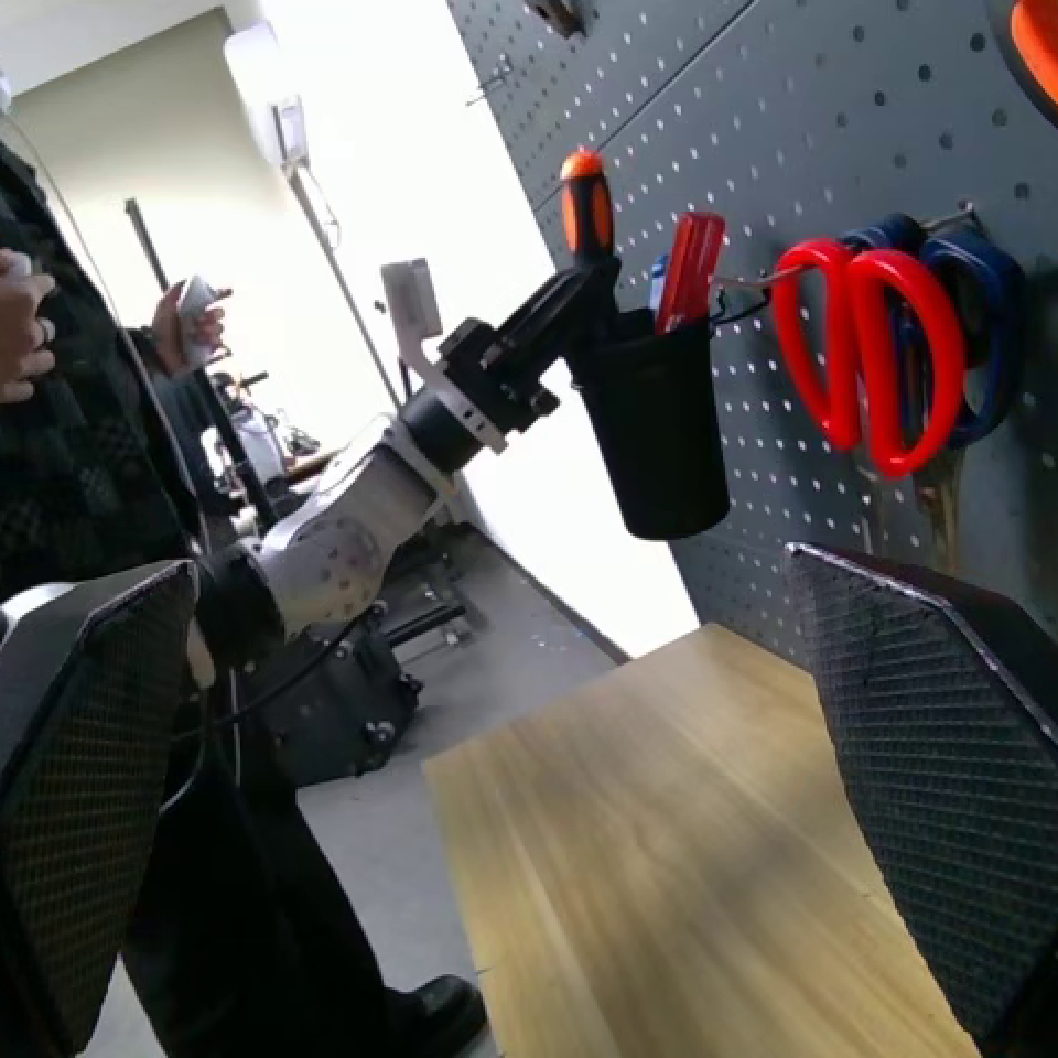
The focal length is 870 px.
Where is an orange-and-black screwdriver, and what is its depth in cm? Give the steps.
Position in the image: (589, 230)
Edge pixels: (582, 150), (591, 264)
Apparent size = sqrt((591 - 582)^2 + (264 - 150)^2) = 114 px
Physical size: about 5.0 cm
Depth = focal length * physical size / apparent size = 870 * 5.0 / 114 = 38.2 cm
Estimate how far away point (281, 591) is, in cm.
43.4
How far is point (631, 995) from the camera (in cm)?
43.4
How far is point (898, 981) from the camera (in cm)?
36.9
